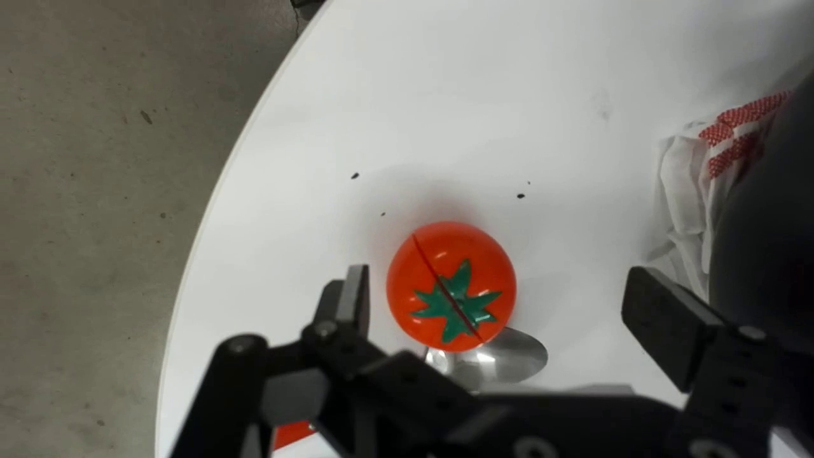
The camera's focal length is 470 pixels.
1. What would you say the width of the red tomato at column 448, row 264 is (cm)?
5.5 cm.
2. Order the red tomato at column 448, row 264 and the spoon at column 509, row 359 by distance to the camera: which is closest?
The red tomato.
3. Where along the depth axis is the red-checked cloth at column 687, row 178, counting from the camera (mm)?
220 mm.
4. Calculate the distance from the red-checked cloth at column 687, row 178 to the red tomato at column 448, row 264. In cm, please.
12.5 cm.
